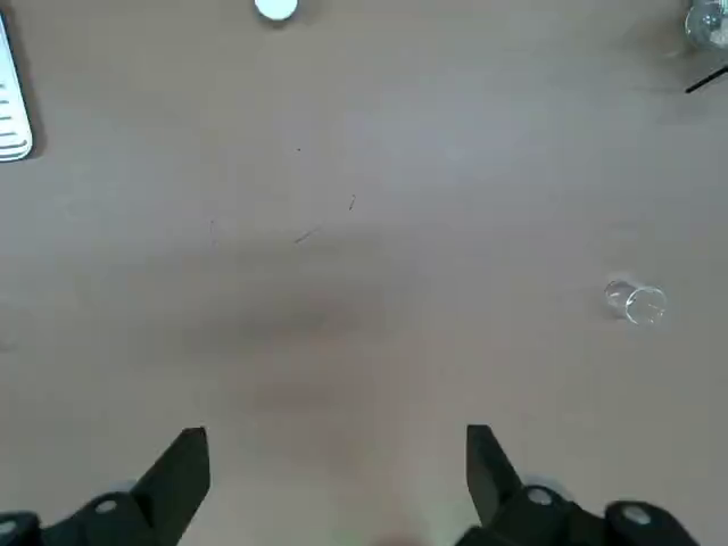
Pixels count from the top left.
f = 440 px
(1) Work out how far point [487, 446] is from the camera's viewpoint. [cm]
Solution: 12.3cm
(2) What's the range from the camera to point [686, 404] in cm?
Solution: 63.4cm
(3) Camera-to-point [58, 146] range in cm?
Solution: 58.9cm
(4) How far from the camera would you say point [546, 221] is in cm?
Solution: 59.0cm
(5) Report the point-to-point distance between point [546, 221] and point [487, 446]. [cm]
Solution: 52.5cm
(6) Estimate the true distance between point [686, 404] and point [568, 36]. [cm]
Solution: 53.7cm
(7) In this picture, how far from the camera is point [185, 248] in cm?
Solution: 61.2cm
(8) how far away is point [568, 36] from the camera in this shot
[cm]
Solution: 54.6cm
